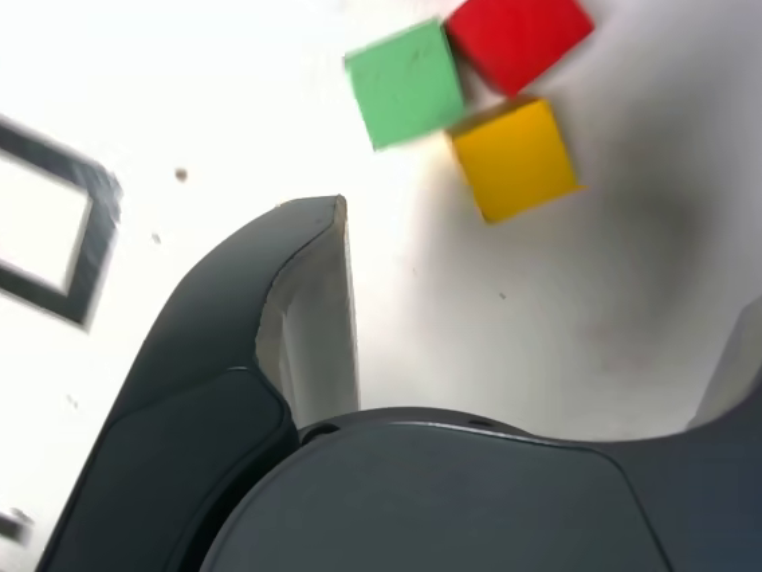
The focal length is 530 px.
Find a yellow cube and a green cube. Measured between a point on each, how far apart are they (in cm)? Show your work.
Yellow cube: pixel (513, 156), depth ≈ 21.1 cm
Green cube: pixel (403, 75), depth ≈ 20.4 cm
Offset in the image plane ≈ 5.4 cm
Depth offset = 21.1 − 20.4 = 0.7 cm
Straight-line distance = √(offset in the image plane² + depth offset²) = √(5.4² + 0.7²) = 5.4 cm
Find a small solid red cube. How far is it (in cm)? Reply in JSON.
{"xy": [522, 20], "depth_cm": 19.4}
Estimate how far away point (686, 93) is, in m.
0.23
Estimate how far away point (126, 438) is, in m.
0.07
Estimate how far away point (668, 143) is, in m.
0.24
